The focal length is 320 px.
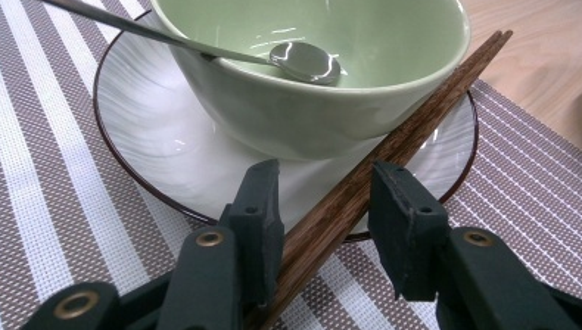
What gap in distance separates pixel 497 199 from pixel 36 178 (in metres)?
0.225

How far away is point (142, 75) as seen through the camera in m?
0.165

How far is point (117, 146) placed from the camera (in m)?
0.120

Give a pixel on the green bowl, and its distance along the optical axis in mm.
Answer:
(314, 112), 97 mm

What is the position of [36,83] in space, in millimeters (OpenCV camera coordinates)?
(-141, -45, 178)

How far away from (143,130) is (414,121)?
0.398 feet

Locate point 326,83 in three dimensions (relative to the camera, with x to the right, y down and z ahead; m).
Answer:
(0.019, -0.044, 0.174)

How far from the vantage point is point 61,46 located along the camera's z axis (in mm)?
198

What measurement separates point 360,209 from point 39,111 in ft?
0.566

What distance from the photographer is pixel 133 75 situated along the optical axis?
0.525 feet

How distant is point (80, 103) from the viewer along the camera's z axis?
173mm

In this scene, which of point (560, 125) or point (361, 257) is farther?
point (560, 125)

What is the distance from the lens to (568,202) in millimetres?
170

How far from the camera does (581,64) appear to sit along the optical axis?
259mm

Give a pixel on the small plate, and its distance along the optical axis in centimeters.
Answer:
(143, 145), 14.2 centimeters

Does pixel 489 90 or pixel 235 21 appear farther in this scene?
pixel 489 90

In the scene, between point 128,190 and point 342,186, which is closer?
point 342,186

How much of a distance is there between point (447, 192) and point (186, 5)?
0.430 ft

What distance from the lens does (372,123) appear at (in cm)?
10.8
